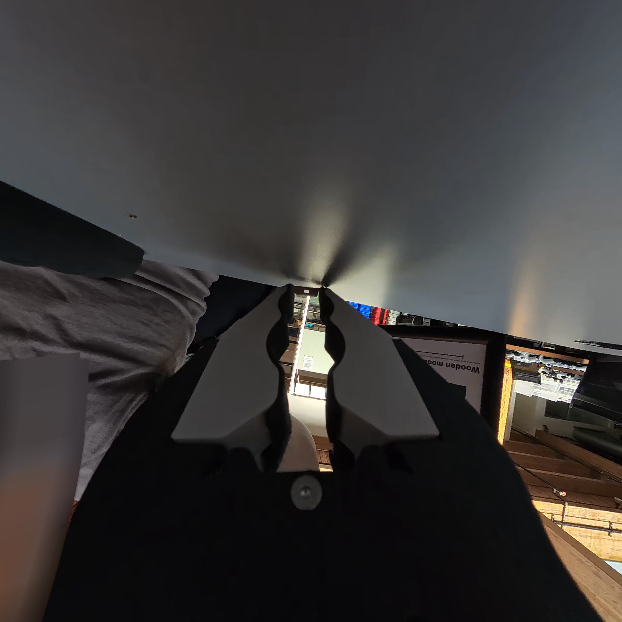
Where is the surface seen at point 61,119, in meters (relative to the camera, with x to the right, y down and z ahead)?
(-0.034, -0.026, 0.035)

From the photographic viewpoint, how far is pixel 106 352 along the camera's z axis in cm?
30.2

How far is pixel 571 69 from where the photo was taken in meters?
0.019

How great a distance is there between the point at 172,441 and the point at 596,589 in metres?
4.790

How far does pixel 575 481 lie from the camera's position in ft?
15.595

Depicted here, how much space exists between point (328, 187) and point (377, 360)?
60 mm

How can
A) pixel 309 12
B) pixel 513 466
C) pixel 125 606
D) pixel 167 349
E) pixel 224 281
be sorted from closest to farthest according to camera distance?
pixel 309 12 → pixel 125 606 → pixel 513 466 → pixel 167 349 → pixel 224 281

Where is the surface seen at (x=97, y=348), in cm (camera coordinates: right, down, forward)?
(-24.2, 4.3, 29.6)

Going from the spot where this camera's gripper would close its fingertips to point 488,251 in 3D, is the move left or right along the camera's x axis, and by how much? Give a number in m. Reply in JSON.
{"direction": "right", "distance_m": 0.038}

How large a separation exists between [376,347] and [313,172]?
2.64 inches

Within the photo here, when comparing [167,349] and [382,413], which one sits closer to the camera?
[382,413]

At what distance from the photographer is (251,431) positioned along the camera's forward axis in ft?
0.220

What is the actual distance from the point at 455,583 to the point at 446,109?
6.3cm

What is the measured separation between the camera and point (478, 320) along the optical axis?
0.169m

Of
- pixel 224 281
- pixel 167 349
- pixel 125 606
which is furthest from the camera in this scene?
pixel 224 281

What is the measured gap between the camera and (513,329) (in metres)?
0.179

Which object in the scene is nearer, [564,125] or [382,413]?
[564,125]

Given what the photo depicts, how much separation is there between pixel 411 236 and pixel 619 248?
32mm

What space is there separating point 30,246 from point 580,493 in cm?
749.2

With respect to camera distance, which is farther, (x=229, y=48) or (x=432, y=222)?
(x=432, y=222)

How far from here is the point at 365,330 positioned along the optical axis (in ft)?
0.326

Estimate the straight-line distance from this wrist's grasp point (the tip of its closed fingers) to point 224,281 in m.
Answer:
0.363

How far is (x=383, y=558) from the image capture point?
42mm

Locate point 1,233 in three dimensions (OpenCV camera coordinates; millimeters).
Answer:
(-85, -21, 72)

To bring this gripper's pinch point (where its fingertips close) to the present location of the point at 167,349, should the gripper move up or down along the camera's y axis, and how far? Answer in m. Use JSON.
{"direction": "down", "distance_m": 0.067}

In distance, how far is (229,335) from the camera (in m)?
0.098

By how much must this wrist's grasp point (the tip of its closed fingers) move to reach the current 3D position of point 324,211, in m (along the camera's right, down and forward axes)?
(0.004, -0.006, -0.103)
